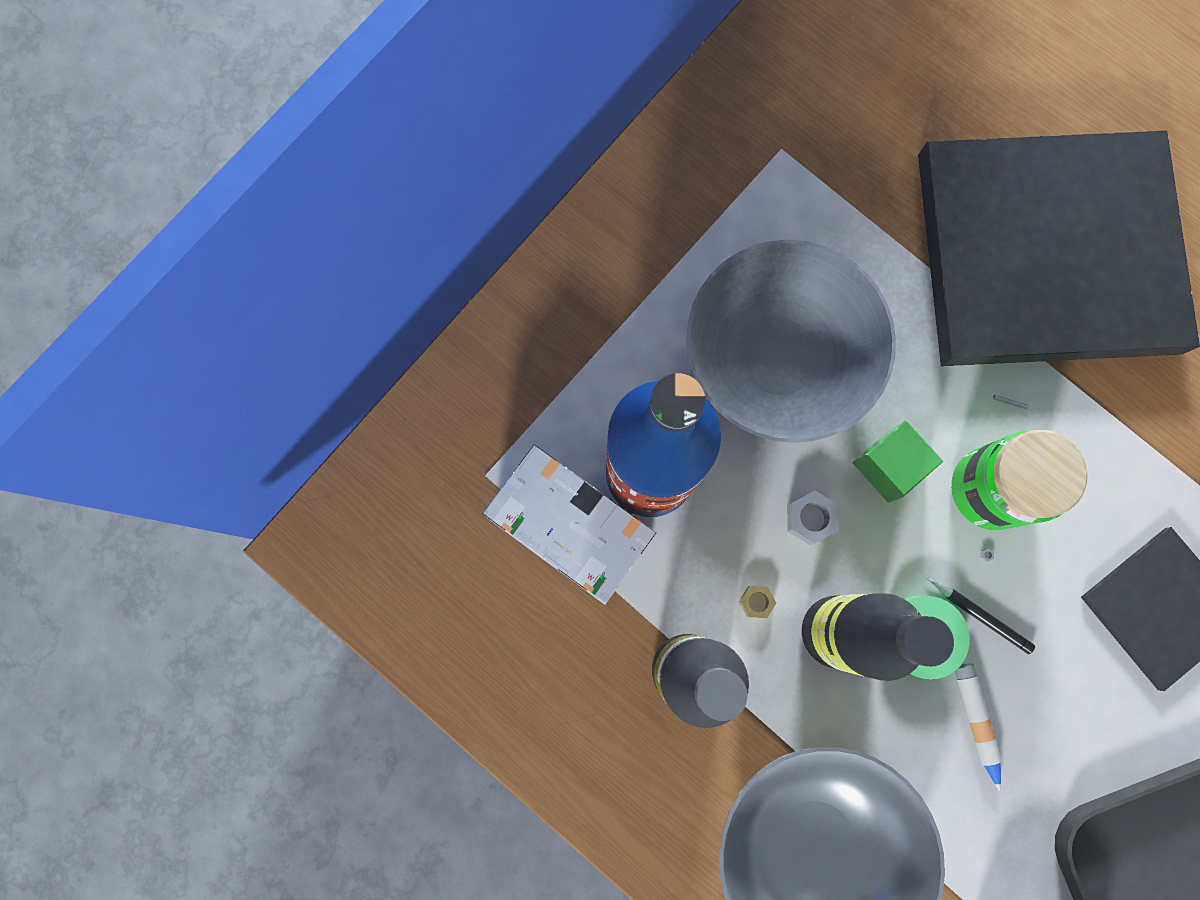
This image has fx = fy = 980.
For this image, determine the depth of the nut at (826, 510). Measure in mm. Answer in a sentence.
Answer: Seen from the camera, the nut at (826, 510) lies at a depth of 819 mm.
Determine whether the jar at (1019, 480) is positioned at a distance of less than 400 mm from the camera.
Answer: no
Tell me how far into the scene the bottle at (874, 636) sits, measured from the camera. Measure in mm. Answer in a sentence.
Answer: The scene depth at the bottle at (874, 636) is 647 mm.
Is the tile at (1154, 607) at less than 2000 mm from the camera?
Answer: yes
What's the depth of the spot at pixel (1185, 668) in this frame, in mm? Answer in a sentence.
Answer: The range from the camera to the spot at pixel (1185, 668) is 805 mm.
